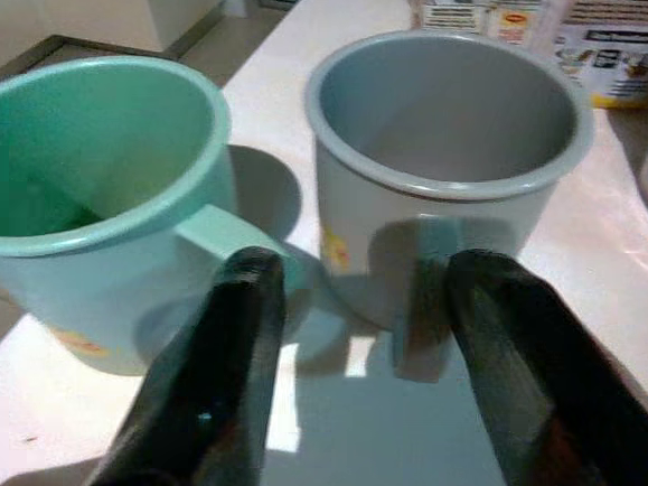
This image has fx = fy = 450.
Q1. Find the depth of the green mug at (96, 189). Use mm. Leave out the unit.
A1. 176

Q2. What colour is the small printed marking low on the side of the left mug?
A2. Orange and yellow

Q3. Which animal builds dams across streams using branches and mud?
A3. The beaver

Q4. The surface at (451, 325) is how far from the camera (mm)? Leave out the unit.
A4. 103

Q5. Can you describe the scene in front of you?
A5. Two mugs, one green and one grey, stand side by side on a pale table, with my dark gripper fingers reaching in from the bottom of the view. Behind them are some printed packages, and part of the floor shows in the upper left.

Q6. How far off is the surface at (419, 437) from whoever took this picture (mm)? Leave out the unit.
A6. 140

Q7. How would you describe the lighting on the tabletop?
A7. Bright light falls on parts of the table and casts distinct shadows around the objects.

